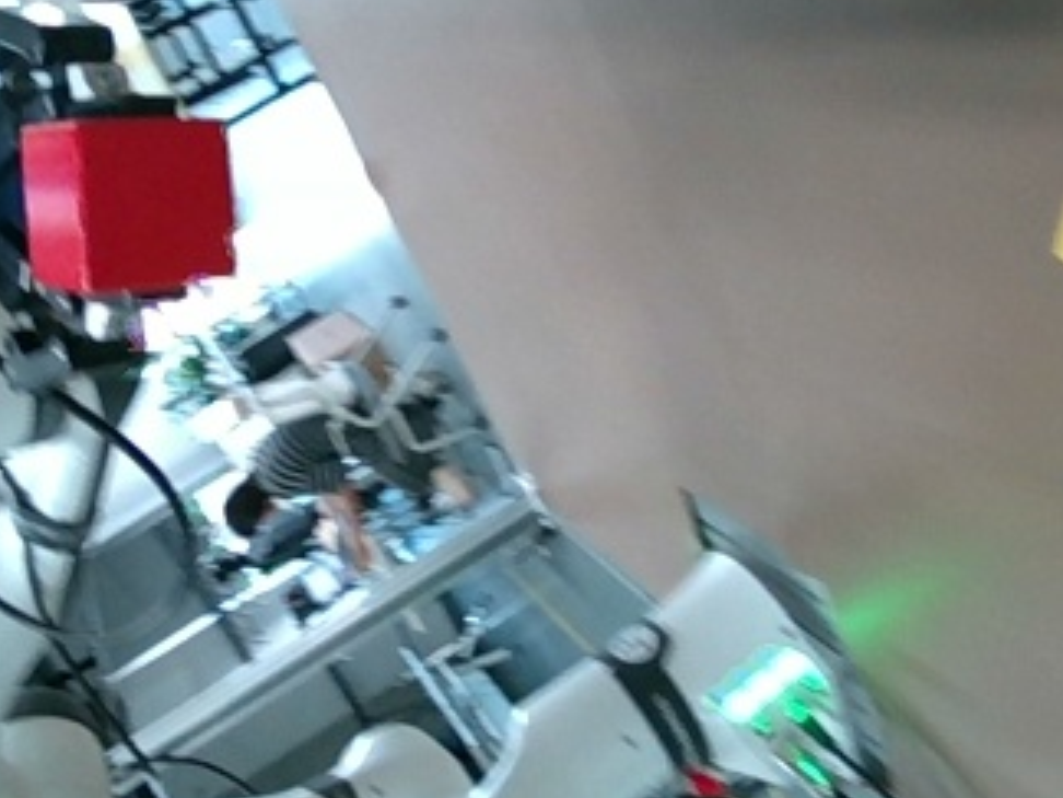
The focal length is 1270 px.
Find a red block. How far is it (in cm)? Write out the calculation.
Position in the image: (129, 201)
Edges: (27, 206), (234, 206)
Size in the image = 234 - 27 = 207 px
Actual size: about 6.2 cm
Depth = focal length * actual size / size in the image = 1270 * 6.2 / 207 = 38.0 cm
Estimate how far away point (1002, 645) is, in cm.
71.2
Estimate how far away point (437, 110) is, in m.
1.127
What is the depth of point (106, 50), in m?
0.433
